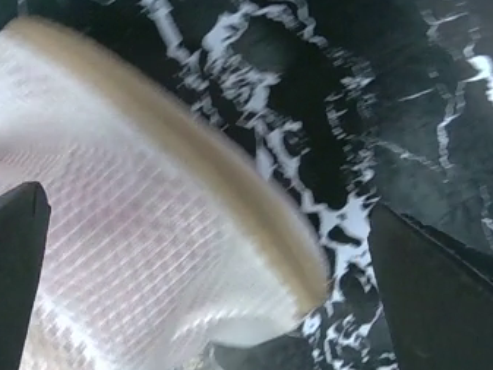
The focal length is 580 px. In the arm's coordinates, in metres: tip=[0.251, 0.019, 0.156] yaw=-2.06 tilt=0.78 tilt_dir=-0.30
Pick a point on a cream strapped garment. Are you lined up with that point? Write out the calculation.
Cream strapped garment: at (179, 253)
Going straight down, the gripper lands at: (217, 200)
Error right in the picture ≈ -0.014 m
Error up in the picture ≈ -0.019 m
Picture right, in the arm's axes = (cos(yaw), sin(yaw)) = (cos(-2.06), sin(-2.06)) = (-0.470, -0.883)
Picture up, in the arm's axes = (-sin(yaw), cos(yaw)) = (0.883, -0.470)
Move = error right × picture right + error up × picture up = -0.014 × (-0.470, -0.883) + (-0.019) × (0.883, -0.470) = (-0.010, 0.021) m
New position = tip + move = (0.251, 0.019) + (-0.010, 0.021) = (0.241, 0.040) m
Distance to move = √((-0.010)² + 0.021²) = 0.023 m
Lined up (within 0.02 m)? 0.023 ≥ 0.02, so no
